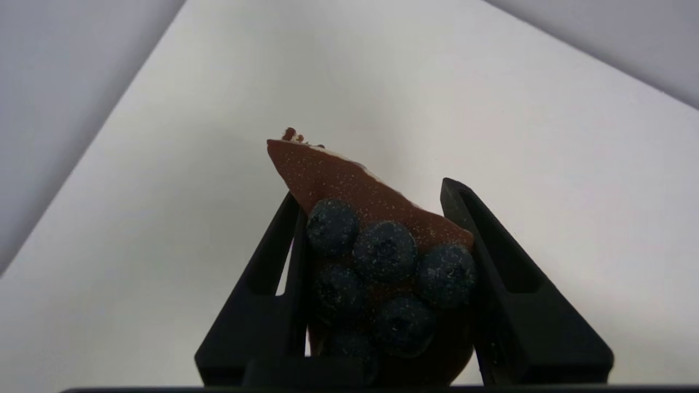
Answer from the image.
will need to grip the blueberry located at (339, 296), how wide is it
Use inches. Roughly 0.6 inches.
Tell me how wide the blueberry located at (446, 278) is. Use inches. It measures about 0.6 inches.
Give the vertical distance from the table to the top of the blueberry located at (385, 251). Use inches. It reaches 4.7 inches.
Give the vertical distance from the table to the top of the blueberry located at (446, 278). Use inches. Its top is 4.7 inches up.
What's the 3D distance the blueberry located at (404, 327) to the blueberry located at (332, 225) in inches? Roughly 1.3 inches in a straight line.
